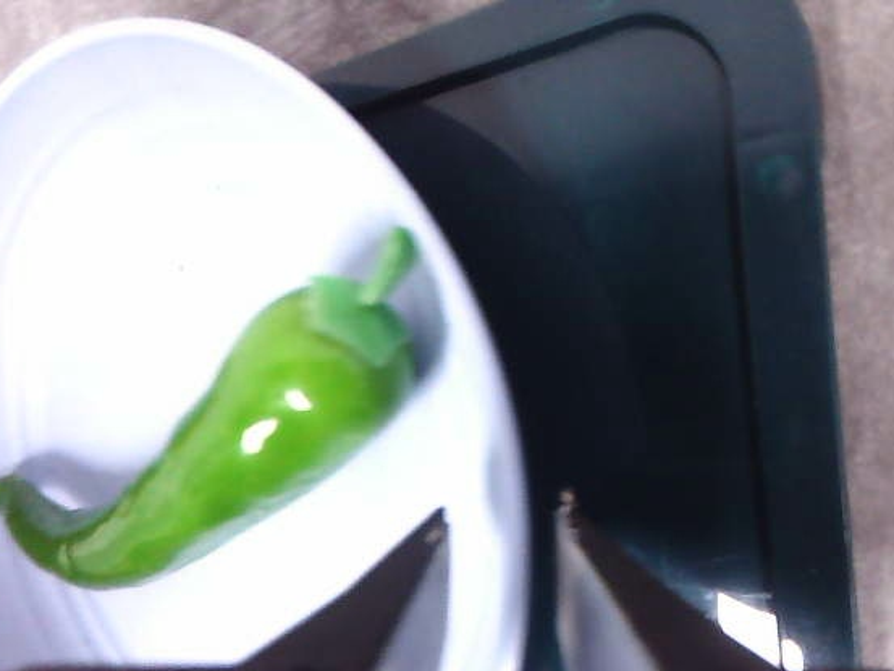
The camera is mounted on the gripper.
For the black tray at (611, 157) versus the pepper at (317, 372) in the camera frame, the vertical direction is up.
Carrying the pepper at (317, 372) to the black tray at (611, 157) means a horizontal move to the right in the frame.
